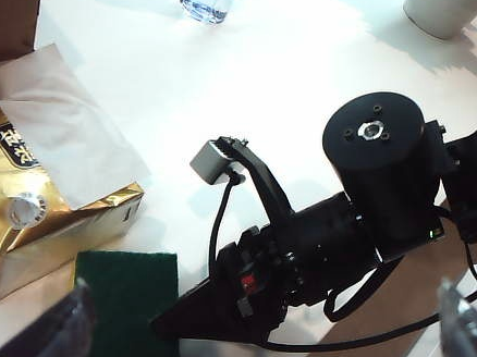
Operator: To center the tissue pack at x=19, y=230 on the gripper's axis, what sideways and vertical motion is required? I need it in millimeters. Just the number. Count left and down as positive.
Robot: (171, 133)
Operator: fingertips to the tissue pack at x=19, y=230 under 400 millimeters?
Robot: Yep
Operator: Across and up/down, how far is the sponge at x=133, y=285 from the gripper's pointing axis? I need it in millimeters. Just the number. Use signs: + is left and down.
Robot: (112, 186)
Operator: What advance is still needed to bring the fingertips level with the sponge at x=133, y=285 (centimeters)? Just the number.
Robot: 16.6
